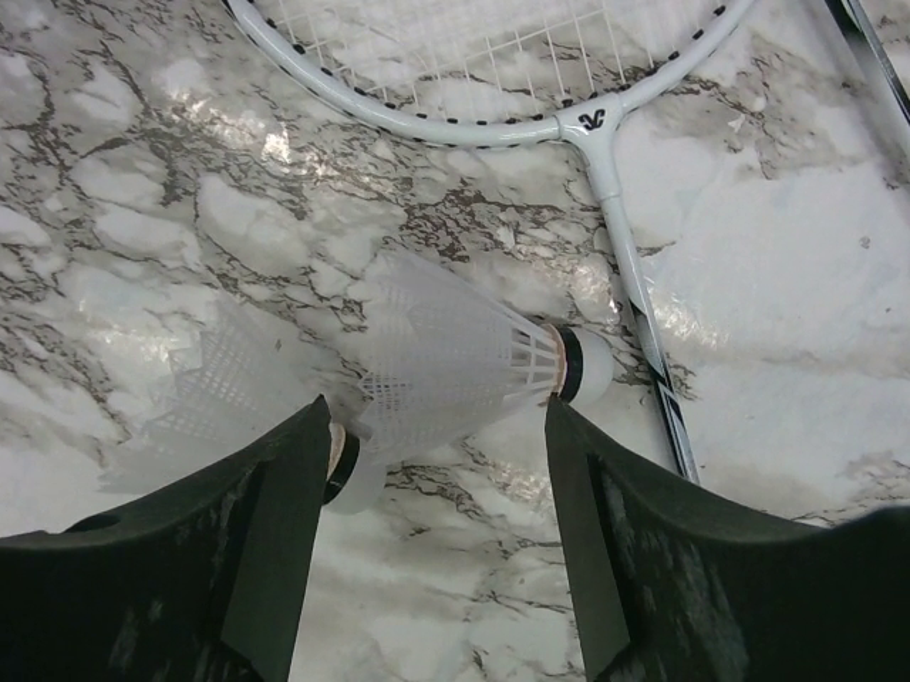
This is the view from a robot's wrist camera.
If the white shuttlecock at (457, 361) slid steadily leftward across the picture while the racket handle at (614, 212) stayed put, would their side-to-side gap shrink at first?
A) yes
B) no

B

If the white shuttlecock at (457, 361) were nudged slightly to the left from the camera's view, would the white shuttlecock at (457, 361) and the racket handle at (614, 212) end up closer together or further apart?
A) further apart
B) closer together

A

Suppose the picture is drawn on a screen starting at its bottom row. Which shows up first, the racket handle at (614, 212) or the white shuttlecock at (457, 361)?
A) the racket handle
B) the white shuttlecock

B

